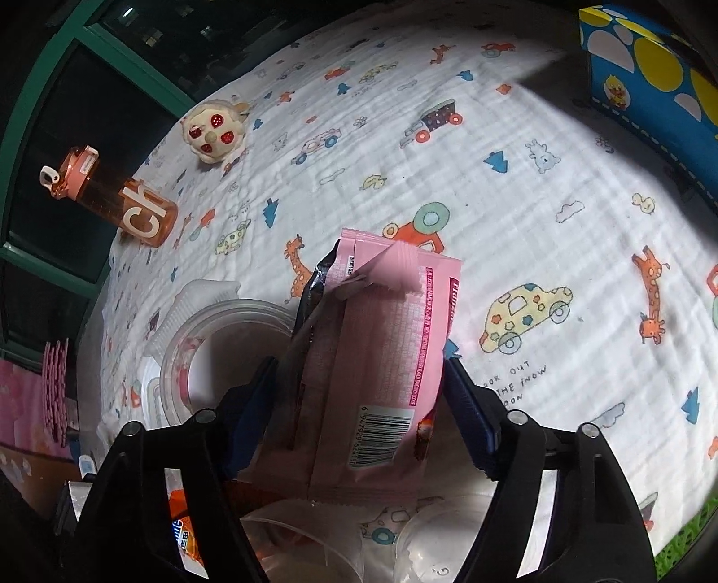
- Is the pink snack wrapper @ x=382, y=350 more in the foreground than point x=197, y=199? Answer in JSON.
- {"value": true}
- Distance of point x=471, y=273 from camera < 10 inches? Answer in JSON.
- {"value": true}
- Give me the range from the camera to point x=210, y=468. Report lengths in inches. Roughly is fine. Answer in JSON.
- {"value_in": 2}
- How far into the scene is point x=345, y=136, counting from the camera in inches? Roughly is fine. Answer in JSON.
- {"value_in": 8}
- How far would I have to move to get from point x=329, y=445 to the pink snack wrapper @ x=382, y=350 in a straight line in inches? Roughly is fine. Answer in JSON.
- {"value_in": 2}
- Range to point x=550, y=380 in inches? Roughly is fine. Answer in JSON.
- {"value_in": 4}
